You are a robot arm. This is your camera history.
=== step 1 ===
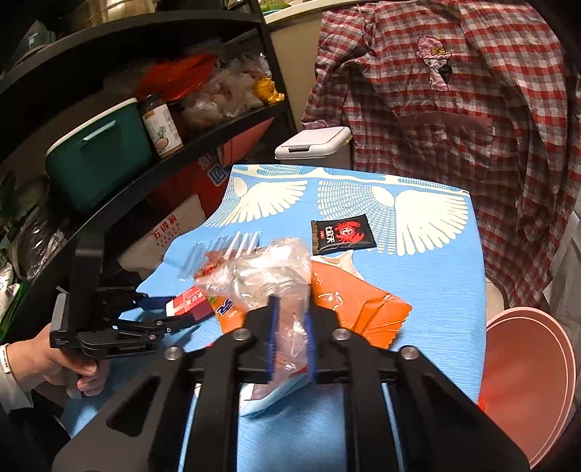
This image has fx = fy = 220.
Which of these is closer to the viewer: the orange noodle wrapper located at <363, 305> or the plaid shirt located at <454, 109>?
The orange noodle wrapper is nearer.

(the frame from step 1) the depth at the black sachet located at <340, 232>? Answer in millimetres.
Looks like 314 mm.

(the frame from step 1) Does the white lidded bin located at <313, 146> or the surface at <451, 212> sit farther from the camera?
The white lidded bin located at <313, 146>.

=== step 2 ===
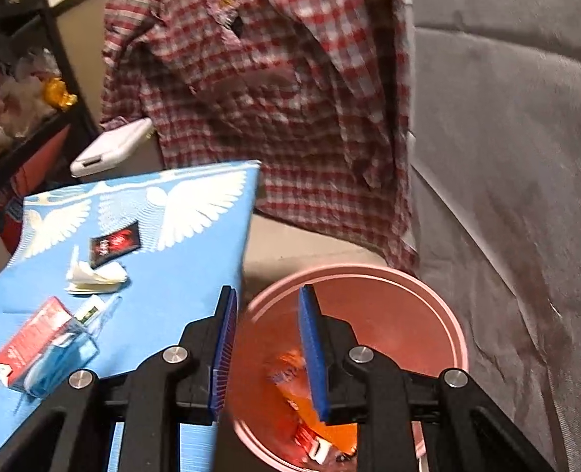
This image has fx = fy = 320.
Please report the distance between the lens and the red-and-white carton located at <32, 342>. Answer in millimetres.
I'd say 230 mm.

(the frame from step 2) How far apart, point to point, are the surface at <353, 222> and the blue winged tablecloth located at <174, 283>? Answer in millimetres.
About 496 mm.

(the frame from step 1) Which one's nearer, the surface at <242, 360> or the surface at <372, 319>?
The surface at <242, 360> is nearer.

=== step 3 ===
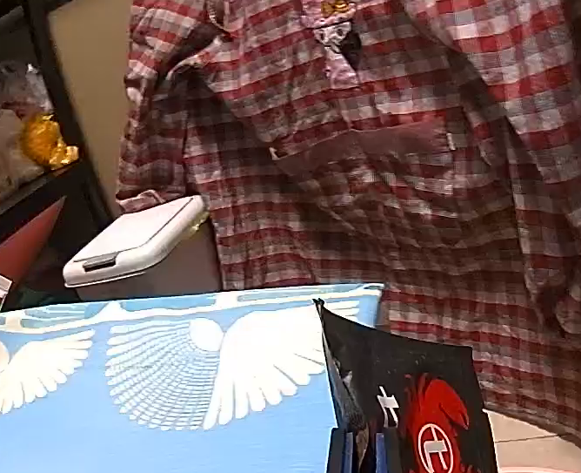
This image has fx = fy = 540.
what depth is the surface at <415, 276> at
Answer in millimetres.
Depth: 769 mm.

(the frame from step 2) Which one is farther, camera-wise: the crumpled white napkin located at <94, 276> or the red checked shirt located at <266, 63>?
The red checked shirt is the more distant one.

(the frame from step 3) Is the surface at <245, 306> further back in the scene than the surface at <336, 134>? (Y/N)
N

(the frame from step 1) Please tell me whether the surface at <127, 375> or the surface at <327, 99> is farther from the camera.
The surface at <327, 99> is further.

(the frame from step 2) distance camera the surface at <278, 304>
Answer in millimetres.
375 mm from the camera.

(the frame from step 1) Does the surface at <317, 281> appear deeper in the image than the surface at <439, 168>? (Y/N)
N

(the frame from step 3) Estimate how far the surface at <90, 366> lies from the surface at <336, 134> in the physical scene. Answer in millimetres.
The distance is about 446 mm.

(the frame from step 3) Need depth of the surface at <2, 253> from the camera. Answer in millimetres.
I'd say 766 mm.

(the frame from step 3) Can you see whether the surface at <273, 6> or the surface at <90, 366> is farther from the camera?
the surface at <273, 6>

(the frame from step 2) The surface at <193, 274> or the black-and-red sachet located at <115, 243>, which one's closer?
The surface at <193, 274> is closer.

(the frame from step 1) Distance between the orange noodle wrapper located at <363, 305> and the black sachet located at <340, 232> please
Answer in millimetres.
Around 161 mm, point to point.

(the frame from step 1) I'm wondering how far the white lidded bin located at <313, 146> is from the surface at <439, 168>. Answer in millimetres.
381 mm

